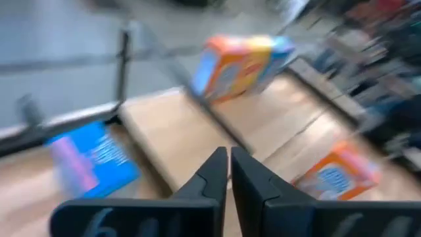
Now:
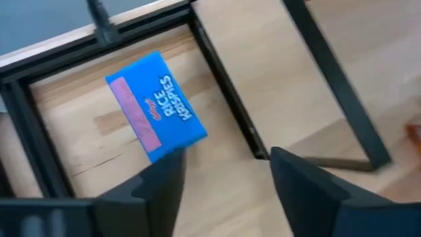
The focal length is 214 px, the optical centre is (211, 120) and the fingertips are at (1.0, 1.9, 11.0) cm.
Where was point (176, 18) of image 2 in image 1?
[104, 120]
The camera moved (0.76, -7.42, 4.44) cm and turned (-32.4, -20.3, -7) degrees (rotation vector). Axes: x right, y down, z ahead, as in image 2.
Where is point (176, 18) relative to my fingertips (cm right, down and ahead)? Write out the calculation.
Same point in image 1: (104, 120)
Lens distortion: small
Corrected for the turn = (104, 120) rotated by (32.4, 20.3, 7) degrees = (187, -19)
Parallax in y = -19 − 18 = -37 px
Pixels from centre = -19 − 120 = -139 px
Depth = (focal length × move down − pixels from centre × move ahead) / parallax = (214 × (-7.42) − (-139) × 4.44) / (-37) = (-1587.88 − (-617.16)) / (-37) = -970.72 / (-37) = 26.2 cm
Right of the camera ≈ -4.4 cm
Down from the camera ≈ -12.7 cm
Offset = (right, down, depth) − fingertips = (-4.4, -12.7, 26.2) − (1.0, 1.9, 11.0) = (-5.4, -14.6, 15.2) cm
Is that point where the fingertips would close? no
